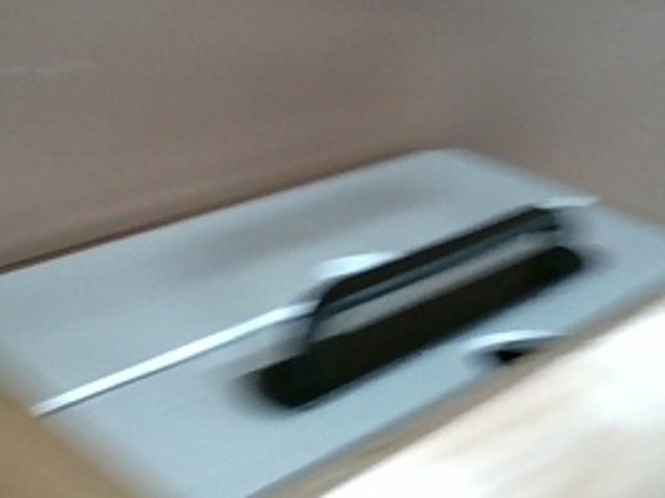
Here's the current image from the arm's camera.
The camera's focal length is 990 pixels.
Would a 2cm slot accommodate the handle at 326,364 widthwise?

Nope

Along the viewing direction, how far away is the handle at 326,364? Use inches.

Roughly 14.0in

